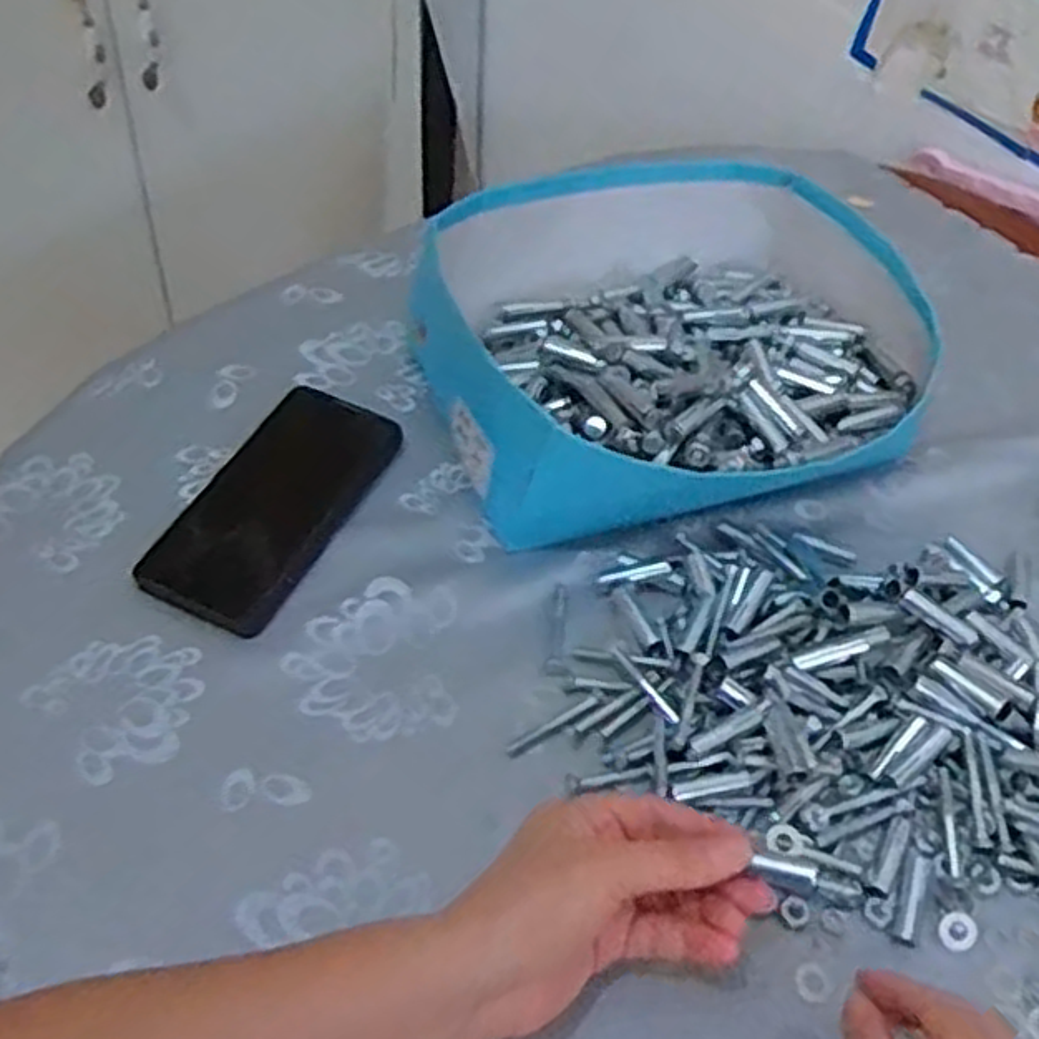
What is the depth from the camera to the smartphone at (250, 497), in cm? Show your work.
Edges: (349, 403), (187, 614)
Physical span parallel to the image plane ≈ 15.1 cm
Apparent span = √((349 - 187)² + (614 - 403)²) = 266 px
Focal length ≈ 1040 px
Depth = focal length × physical span / apparent span = 1040 × 15.1 / 266 = 59.0 cm
